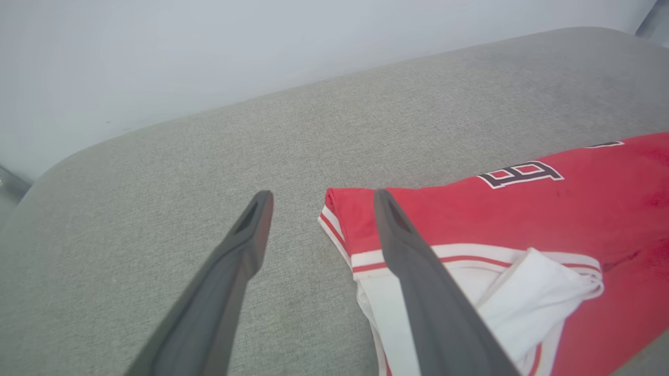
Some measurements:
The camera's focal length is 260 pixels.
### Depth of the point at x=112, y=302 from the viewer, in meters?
roughly 0.207 m

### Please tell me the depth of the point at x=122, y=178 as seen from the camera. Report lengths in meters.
roughly 0.310 m

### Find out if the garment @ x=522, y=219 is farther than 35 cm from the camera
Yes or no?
no

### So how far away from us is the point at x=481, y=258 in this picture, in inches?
roughly 7.3 in

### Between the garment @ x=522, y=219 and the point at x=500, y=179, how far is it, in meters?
roughly 0.042 m

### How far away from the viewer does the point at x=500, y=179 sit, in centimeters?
roughly 23.7 cm

